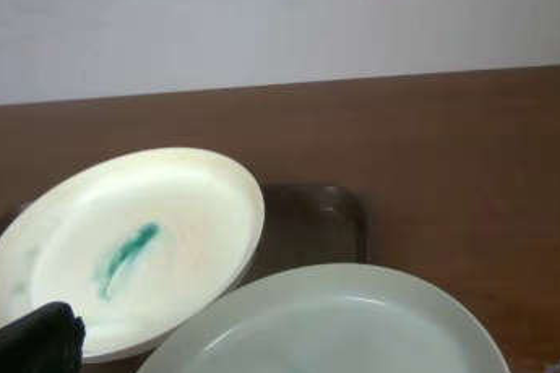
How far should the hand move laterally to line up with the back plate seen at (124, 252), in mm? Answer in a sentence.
The arm's lateral step to align the jaws with the back plate seen at (124, 252) is 145mm left.
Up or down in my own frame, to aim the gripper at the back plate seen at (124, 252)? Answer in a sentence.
To aim directly at the back plate seen at (124, 252), the end effector must shift, in its own frame, down.
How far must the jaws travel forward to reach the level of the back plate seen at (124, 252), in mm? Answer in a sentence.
Along the tool axis, the back plate seen at (124, 252) sits beyond the tool tip by 230mm.
